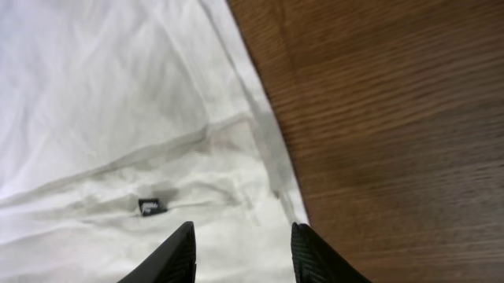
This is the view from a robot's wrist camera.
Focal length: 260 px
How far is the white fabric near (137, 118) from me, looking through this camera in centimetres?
Approximately 16.9 centimeters
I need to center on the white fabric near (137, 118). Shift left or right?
Left
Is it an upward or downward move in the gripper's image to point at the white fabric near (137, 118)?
Up
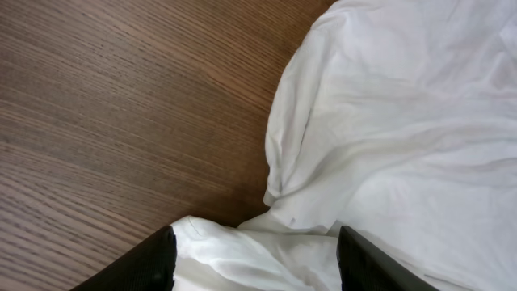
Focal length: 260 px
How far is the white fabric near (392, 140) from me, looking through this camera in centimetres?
Approximately 23.3 centimeters
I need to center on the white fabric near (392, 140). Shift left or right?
Right
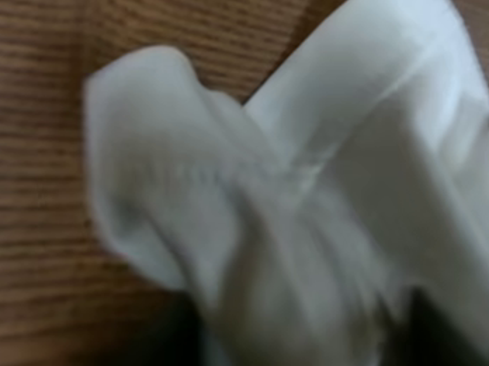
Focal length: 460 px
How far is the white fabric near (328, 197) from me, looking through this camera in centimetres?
Approximately 10.3 centimeters
